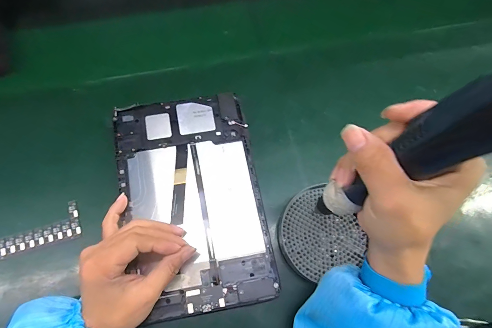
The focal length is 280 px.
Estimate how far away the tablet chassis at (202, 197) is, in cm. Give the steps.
Edge pixels: (169, 102), (212, 311)
Physical size ≈ 23.5 cm
Apparent size = √((212 - 169)² + (311 - 102)²) = 213 px
Distance = focal length × physical size / apparent size = 280 × 23.5 / 213 = 30.9 cm
